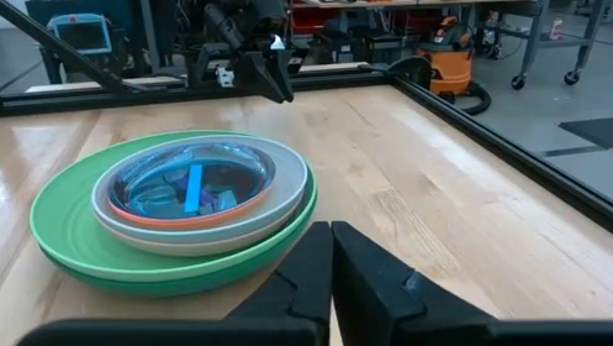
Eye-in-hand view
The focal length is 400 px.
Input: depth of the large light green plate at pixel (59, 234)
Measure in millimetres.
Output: 302 millimetres
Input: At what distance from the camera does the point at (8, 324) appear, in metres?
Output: 0.252 metres
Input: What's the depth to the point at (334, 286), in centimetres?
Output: 9.0 centimetres
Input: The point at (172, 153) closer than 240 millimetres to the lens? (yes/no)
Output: No
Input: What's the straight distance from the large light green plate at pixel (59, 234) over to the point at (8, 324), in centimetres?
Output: 7.2 centimetres
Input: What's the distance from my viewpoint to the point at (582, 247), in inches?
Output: 12.7 inches
